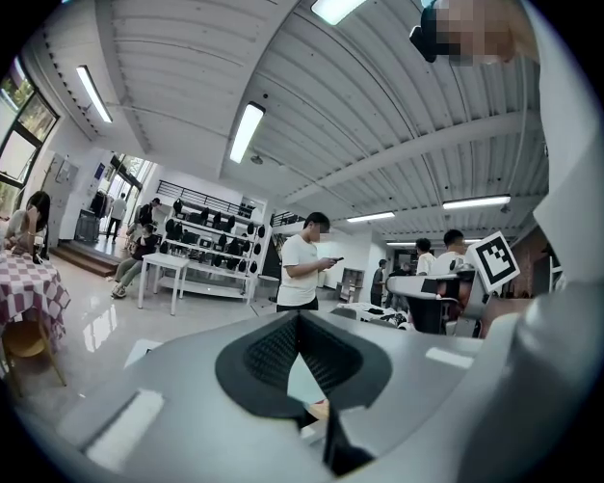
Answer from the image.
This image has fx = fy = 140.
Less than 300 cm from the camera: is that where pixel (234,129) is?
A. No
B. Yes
B.

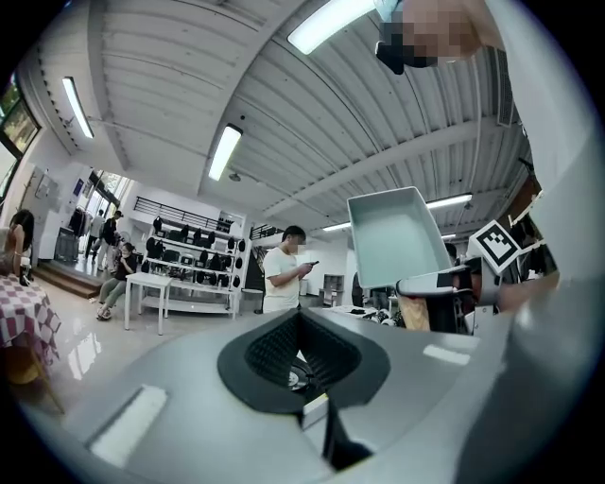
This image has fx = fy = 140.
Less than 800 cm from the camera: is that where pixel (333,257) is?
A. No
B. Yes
B.

